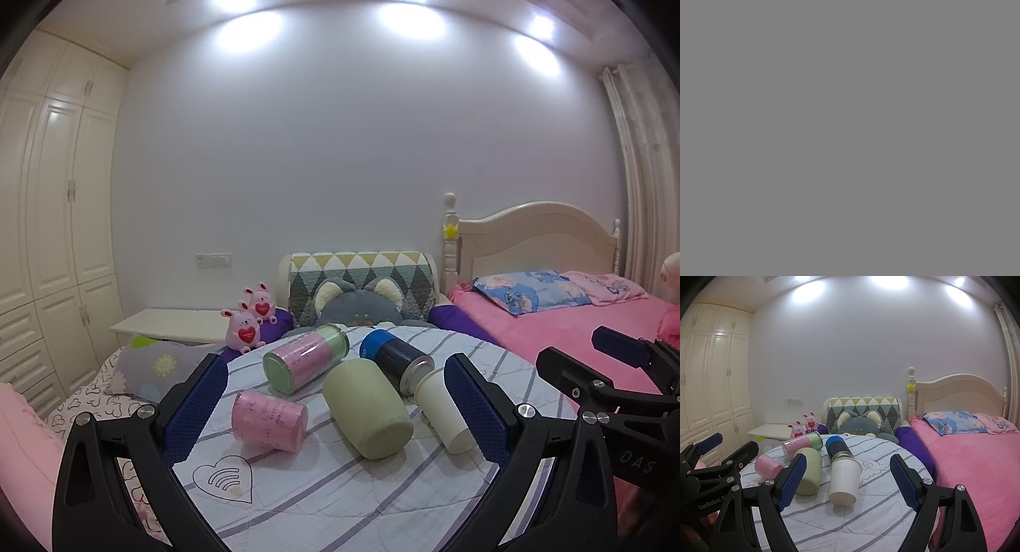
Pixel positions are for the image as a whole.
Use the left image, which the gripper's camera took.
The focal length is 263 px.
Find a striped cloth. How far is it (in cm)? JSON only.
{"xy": [340, 502], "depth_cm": 17.1}
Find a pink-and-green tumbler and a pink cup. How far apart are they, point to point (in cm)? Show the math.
Pink-and-green tumbler: at (305, 363), depth ≈ 35.0 cm
Pink cup: at (269, 419), depth ≈ 22.7 cm
Offset in the image plane ≈ 3.2 cm
Depth offset = 35.0 - 22.7 = 12.3 cm
Distance = √(offset in the image plane² + depth offset²) = √(3.2² + 12.3²) = 12.7 cm
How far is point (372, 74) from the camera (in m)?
1.087
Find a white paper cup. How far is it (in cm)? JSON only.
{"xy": [443, 410], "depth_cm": 23.2}
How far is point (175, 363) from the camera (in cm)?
88.7
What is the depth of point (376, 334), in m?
0.402
